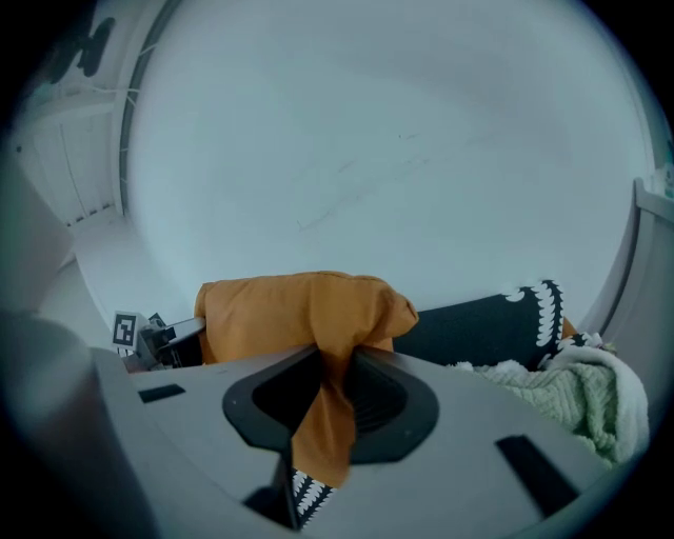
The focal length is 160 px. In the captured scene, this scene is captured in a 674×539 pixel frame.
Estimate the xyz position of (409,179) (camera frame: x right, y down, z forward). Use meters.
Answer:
(0.128, -0.155, 0.249)

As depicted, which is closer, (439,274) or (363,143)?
(363,143)

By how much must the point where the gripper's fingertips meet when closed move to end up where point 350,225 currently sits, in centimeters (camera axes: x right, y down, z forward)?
(3.5, -13.9, 22.4)

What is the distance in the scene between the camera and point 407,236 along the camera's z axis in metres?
0.298

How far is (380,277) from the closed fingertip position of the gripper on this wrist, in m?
0.273

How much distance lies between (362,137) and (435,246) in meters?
0.249

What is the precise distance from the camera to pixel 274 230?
1.349ft

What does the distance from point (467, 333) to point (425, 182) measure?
33.0 cm

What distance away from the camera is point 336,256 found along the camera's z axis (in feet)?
1.239

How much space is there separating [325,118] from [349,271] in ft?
1.089

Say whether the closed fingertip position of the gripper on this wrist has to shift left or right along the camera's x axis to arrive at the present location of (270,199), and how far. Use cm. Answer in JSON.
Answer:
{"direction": "left", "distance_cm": 16.3}

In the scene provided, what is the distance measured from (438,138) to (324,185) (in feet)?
0.756

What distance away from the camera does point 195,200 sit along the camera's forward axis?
489 mm

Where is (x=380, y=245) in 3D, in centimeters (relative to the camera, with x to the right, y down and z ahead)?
(9.2, -4.3, 32.6)

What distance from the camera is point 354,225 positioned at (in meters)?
0.327

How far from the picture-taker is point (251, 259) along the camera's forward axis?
50.6cm

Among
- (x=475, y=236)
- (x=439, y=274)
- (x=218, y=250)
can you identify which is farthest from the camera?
(x=218, y=250)

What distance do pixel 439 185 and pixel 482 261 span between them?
0.177 metres

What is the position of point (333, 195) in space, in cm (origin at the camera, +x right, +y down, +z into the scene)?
(-0.7, -14.7, 31.3)

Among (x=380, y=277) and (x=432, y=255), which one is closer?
(x=432, y=255)

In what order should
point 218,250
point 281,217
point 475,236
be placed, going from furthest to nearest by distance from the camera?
point 218,250, point 281,217, point 475,236

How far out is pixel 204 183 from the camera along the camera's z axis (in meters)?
0.433

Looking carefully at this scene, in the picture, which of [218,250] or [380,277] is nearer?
[380,277]

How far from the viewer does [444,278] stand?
30.3cm

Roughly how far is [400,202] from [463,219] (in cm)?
12.3

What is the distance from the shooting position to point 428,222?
27.0 centimetres

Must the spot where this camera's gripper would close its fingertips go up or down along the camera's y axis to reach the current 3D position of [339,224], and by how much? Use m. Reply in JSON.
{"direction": "up", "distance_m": 0.143}
